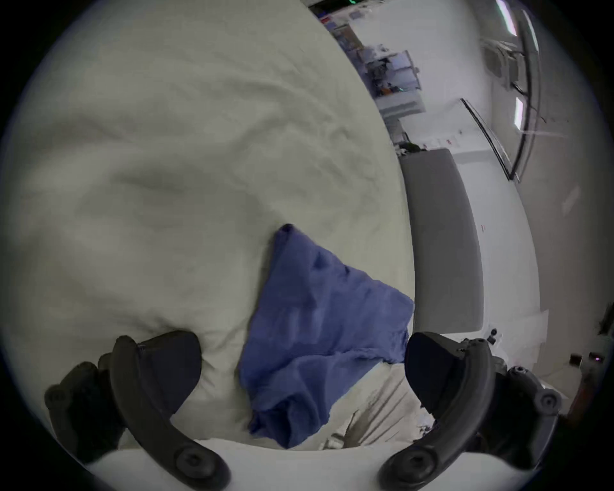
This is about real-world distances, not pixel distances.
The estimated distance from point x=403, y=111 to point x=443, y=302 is 6746 millimetres.
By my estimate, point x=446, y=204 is 1047 millimetres from the camera.
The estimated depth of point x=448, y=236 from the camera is 1002 millimetres.
